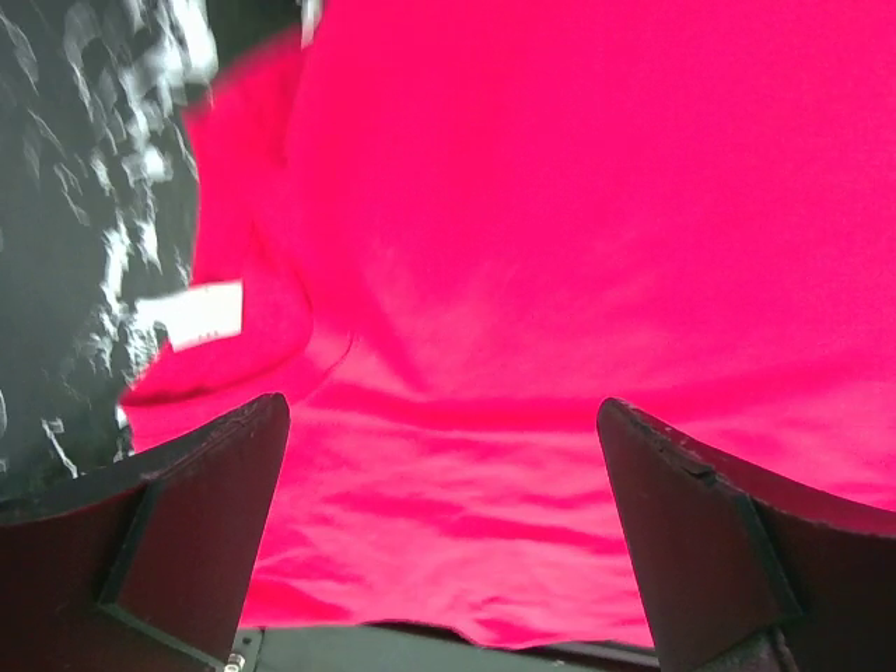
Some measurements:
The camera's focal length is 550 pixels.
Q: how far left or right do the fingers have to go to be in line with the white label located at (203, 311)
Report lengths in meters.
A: 0.130 m left
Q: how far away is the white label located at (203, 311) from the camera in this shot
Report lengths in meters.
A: 0.289 m
